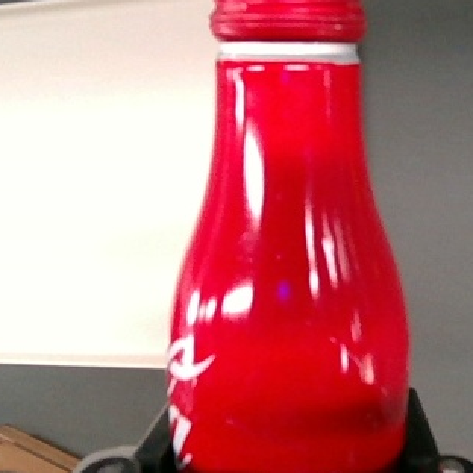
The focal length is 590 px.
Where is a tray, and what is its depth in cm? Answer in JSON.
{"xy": [37, 132], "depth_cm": 42.0}
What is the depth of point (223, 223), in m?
0.117
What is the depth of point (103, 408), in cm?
45.0
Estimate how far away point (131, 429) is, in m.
0.449
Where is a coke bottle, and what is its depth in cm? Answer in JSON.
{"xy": [290, 352], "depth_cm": 11.3}
